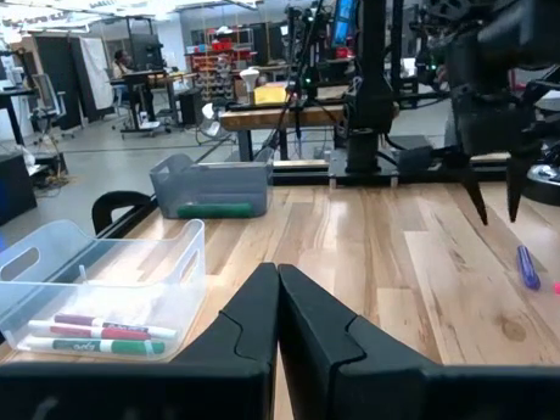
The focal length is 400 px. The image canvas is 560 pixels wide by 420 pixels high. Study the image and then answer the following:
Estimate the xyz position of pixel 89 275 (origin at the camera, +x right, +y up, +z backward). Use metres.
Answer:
(-0.241, -0.083, -0.477)

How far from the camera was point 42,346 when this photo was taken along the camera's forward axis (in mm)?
347

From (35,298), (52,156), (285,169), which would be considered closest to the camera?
(35,298)

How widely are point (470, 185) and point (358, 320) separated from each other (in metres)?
0.445

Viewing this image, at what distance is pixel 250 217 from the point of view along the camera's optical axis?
2.096ft

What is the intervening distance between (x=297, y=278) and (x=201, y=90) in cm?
492.9

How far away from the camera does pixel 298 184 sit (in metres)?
0.777

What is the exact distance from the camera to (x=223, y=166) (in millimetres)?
618

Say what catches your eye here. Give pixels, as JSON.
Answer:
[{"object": "clear bin", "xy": [98, 286]}]

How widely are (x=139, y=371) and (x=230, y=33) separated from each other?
4840 millimetres

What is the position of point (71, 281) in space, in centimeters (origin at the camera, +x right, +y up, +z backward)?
(-25.1, -8.6, -45.1)

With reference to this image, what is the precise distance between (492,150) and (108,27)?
5150mm

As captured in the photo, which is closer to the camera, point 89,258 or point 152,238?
point 89,258

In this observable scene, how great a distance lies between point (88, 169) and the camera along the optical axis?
402.4cm

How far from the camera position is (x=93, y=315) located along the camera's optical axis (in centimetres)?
33.1

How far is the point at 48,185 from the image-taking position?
3.502 m

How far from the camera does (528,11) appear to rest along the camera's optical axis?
35.3 centimetres

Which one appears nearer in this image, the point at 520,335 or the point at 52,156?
the point at 520,335
